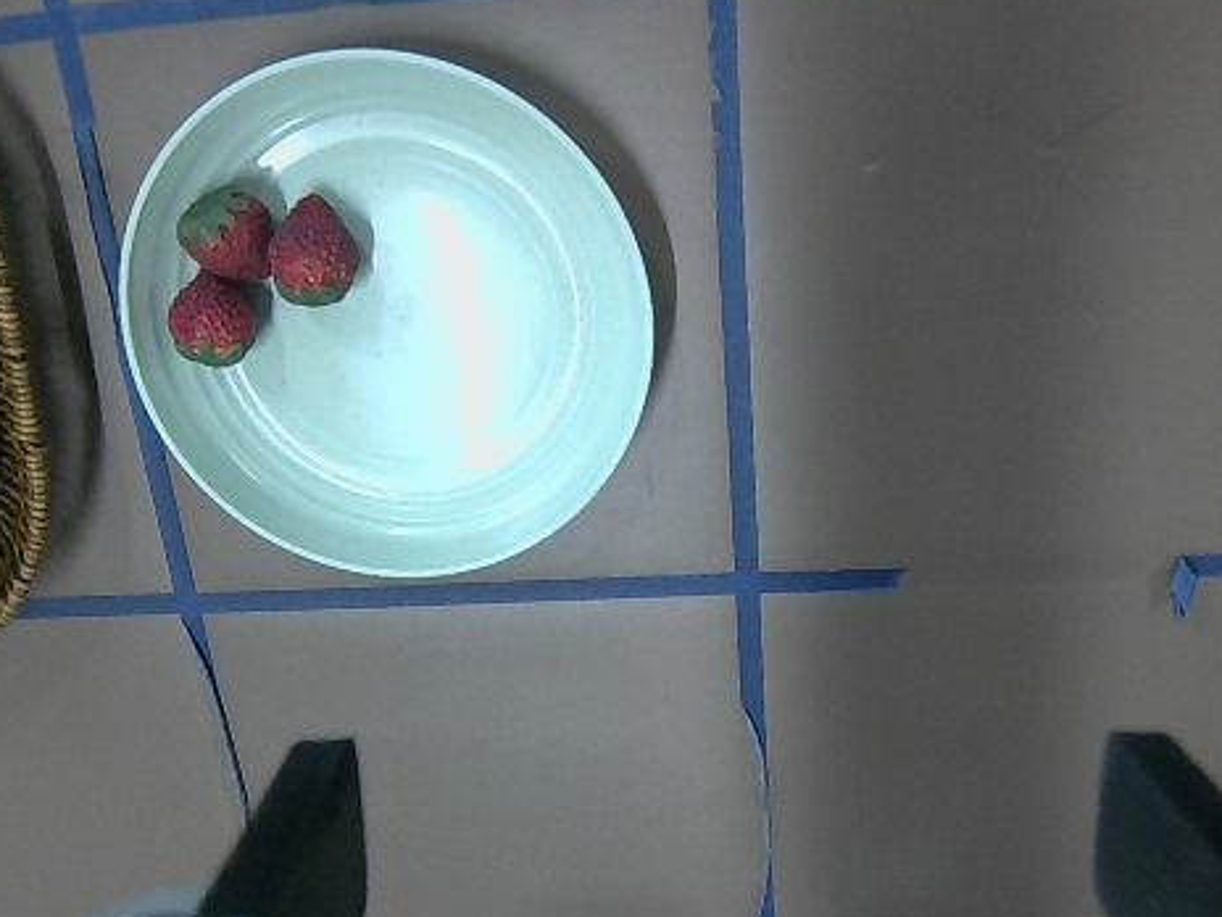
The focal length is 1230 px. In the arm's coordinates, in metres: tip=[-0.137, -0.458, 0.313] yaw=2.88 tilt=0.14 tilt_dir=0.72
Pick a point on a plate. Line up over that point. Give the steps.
Plate: pixel (417, 428)
Spot straight below the gripper: (754, 297)
Gap right in the image ≈ -0.131 m
Gap up in the image ≈ -0.049 m
Image right, in the arm's axes = (cos(yaw), sin(yaw)) = (cos(2.88), sin(2.88)) = (-0.966, 0.259)
Image up, in the arm's axes = (-sin(yaw), cos(yaw)) = (-0.259, -0.966)
Move = gap right * image right + gap up * image up = -0.131 * (-0.966, 0.259) + (-0.049) * (-0.259, -0.966) = (0.139, 0.013) m
Goal = tip + move = (-0.137, -0.458) + (0.139, 0.013) = (0.002, -0.445) m
Length of the move = sqrt(0.139^2 + 0.013^2) = 0.140 m
Lined up to begin with (within 0.02 m)? 0.140 >= 0.02, so no
